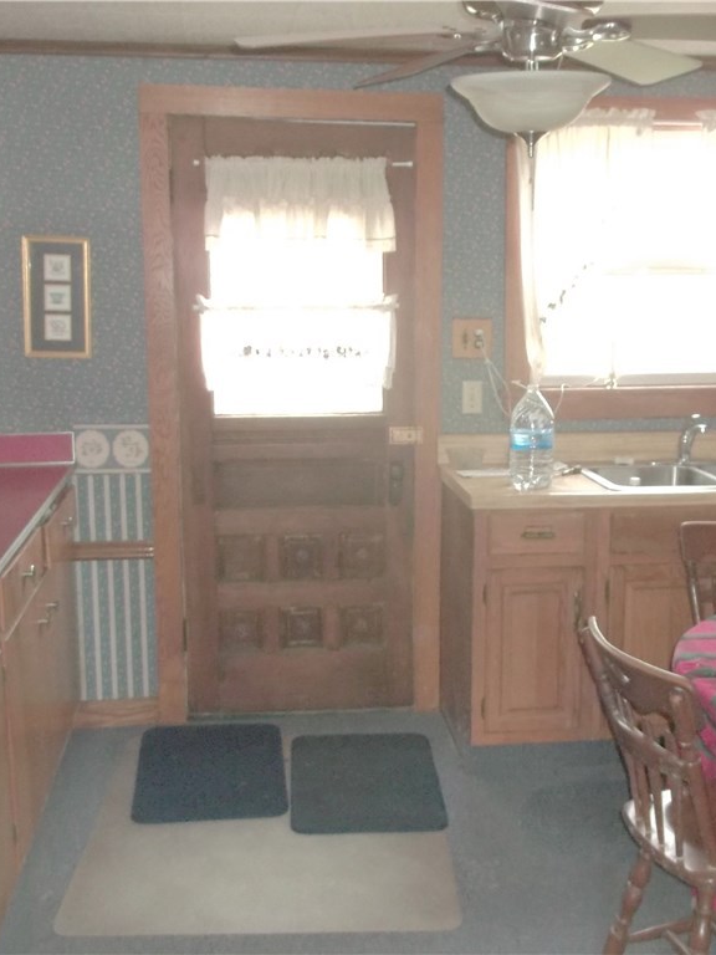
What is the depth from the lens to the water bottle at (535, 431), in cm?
383.8
